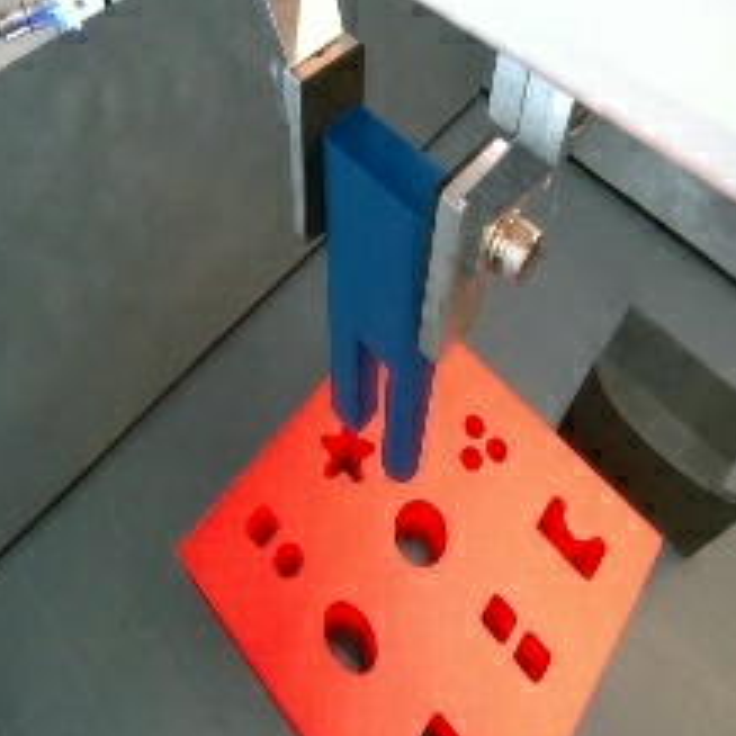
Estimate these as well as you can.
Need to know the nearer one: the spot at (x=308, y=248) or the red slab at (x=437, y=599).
red slab at (x=437, y=599)
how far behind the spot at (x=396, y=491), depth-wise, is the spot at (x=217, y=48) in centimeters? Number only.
6.5
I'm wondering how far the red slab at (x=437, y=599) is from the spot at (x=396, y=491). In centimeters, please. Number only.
6.0
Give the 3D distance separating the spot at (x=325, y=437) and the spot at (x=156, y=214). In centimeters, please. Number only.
19.1
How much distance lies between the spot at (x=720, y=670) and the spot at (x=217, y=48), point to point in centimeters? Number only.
51.7
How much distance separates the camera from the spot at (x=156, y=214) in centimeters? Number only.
41.3
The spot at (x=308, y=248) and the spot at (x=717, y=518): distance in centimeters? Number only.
36.8
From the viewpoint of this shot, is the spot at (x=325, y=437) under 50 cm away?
Yes
